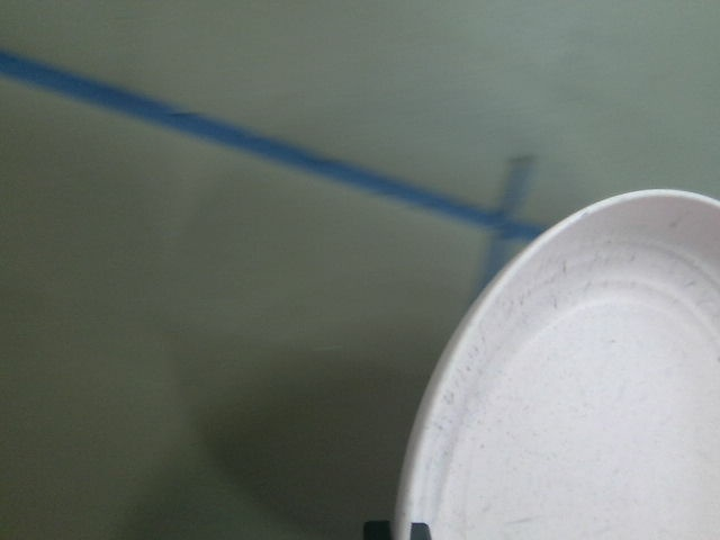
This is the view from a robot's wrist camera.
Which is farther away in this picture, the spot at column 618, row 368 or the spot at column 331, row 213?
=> The spot at column 331, row 213
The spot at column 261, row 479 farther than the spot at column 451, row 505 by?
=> 6.3cm
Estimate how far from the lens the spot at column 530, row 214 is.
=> 27.9cm
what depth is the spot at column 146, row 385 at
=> 21.7cm
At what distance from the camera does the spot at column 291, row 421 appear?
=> 23.9cm
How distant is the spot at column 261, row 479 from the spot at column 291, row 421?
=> 2.8cm
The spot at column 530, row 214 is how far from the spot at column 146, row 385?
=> 20.5cm
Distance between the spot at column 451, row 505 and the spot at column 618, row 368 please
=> 8.9cm
